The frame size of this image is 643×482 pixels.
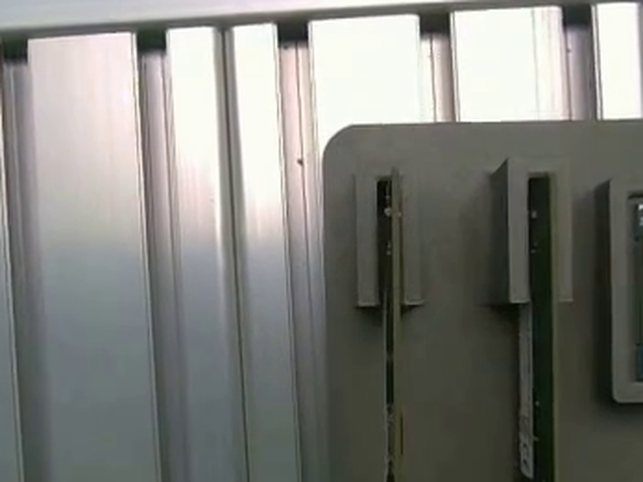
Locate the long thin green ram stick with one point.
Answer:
(392,388)

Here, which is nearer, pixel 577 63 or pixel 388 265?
pixel 388 265

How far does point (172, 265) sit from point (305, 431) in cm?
6.0

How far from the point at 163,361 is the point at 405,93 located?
10.2cm

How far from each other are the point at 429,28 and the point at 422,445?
118 mm

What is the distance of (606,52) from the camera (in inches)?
8.17

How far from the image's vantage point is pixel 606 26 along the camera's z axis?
8.20 inches

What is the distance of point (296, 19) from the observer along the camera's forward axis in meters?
0.21

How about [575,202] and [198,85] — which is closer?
[575,202]

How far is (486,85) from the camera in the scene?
0.21 m

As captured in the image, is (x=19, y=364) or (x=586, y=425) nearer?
(x=586, y=425)

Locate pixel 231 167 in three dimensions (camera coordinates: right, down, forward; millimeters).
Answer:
(-25, -21, 212)

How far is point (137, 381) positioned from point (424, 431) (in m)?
0.08

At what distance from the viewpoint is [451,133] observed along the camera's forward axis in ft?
0.66

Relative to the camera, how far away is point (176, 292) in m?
0.21

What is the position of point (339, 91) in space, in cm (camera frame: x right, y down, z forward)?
(0.5, -4.2, 21.1)

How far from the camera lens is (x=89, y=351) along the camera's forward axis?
0.680 feet

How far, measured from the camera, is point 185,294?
208 mm
